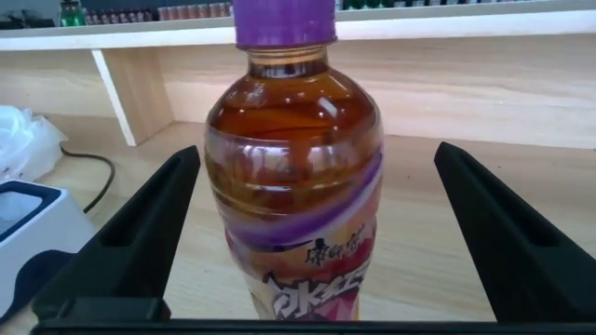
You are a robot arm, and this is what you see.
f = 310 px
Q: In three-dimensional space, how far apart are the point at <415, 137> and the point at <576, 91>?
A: Close to 6.5 in.
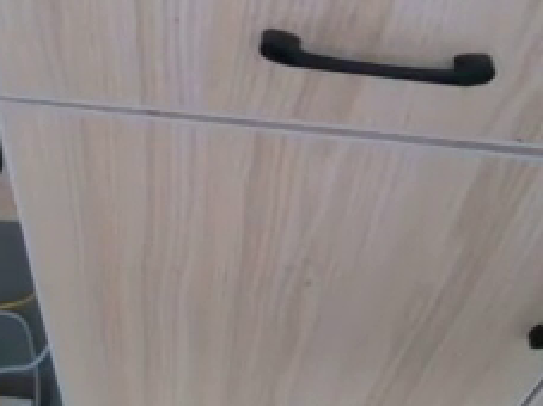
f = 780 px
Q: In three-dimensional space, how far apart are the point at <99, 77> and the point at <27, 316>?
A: Close to 35.2 in.
